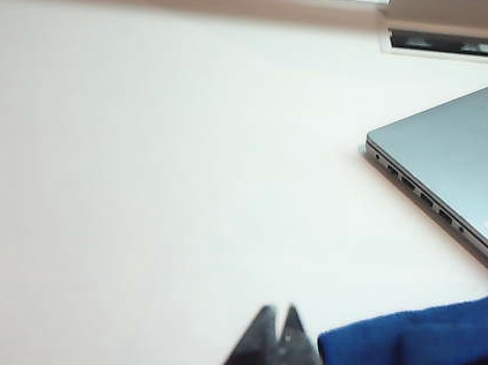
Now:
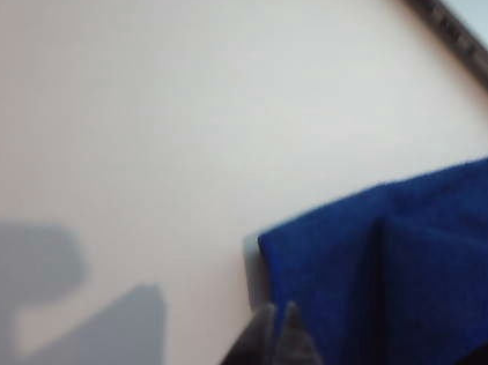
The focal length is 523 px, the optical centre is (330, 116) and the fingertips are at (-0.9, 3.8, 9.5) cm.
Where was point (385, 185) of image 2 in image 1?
[405, 312]
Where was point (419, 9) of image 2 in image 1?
[424, 207]
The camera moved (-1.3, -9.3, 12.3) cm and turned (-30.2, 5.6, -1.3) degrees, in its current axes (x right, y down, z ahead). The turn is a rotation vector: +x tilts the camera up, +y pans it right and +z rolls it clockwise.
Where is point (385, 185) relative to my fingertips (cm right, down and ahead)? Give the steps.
Match in image 1: (405, 312)
Lens distortion: small
Corrected for the turn = (405, 312) rotated by (30.2, -5.6, 1.3) degrees = (349, 27)
Shift in y = 27 - 185 = -158 px
Pixels from centre = 27 - 116 = -89 px
Depth = (focal length · move down - pixels from centre · move ahead) / shift = (523 · (-9.3) - (-89) · 12.3) / (-158) = (-4863.9 - (-1094.7)) / (-158) = -3769.2 / (-158) = 23.9 cm
Right of the camera = (x - centre x) · depth / focal length = (385 - 330) · 23.9 / 523 = 2.5 cm
Down from the camera = (y - centre y) · depth / focal length = (185 - 116) · 23.9 / 523 = 3.2 cm
Offset = (right, down, depth) - fingertips = (2.5, 3.2, 23.9) - (-0.9, 3.8, 9.5) = (3.4, -0.6, 14.4) cm
Would closing now pinch that exact spot? no
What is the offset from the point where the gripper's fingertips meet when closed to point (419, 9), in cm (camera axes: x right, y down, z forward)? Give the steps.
Match in image 1: (424, 207)
Lens distortion: small
Corrected for the turn = (424, 207) rotated by (30.2, -5.6, 1.3) degrees = (375, -76)
Shift in y = -76 - 9 = -85 px
Pixels from centre = -76 - 116 = -192 px
Depth = (focal length · move down - pixels from centre · move ahead) / shift = (523 · (-9.3) - (-192) · 12.3) / (-85) = (-4863.9 - (-2361.6)) / (-85) = -2502.3 / (-85) = 29.4 cm
Right of the camera = (x - centre x) · depth / focal length = (419 - 330) · 29.4 / 523 = 5.0 cm
Down from the camera = (y - centre y) · depth / focal length = (9 - 116) · 29.4 / 523 = -6.0 cm
Offset = (right, down, depth) - fingertips = (5.0, -6.0, 29.4) - (-0.9, 3.8, 9.5) = (5.9, -9.8, 19.9) cm
Would closing now pinch that exact spot? no
